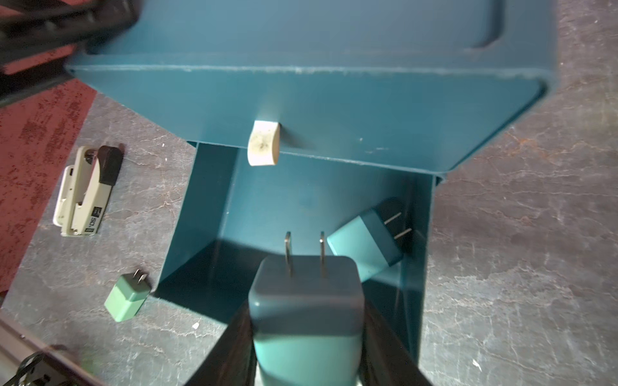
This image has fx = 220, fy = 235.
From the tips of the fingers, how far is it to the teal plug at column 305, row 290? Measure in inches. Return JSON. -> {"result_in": 1.1}
